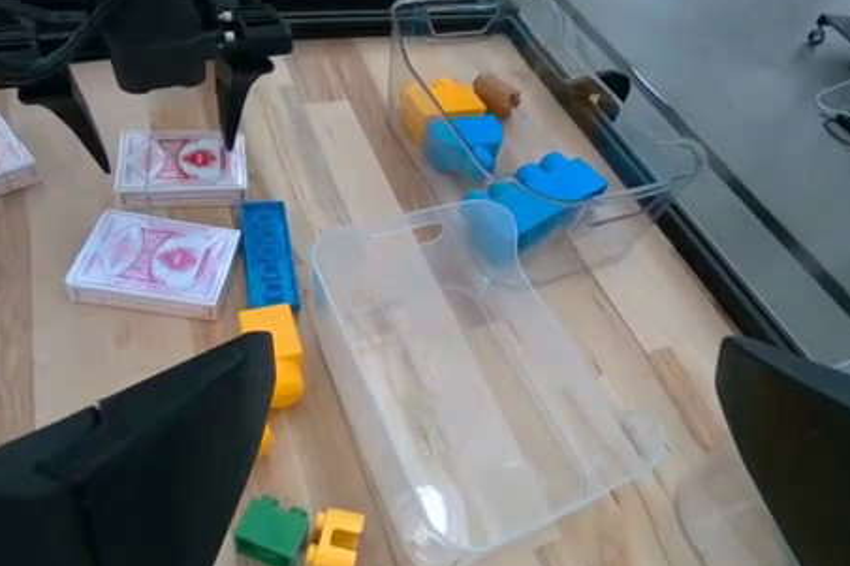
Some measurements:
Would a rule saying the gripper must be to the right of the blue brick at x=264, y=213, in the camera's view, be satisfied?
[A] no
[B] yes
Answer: [B] yes
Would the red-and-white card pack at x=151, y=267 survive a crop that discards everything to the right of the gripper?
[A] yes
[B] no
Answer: [A] yes
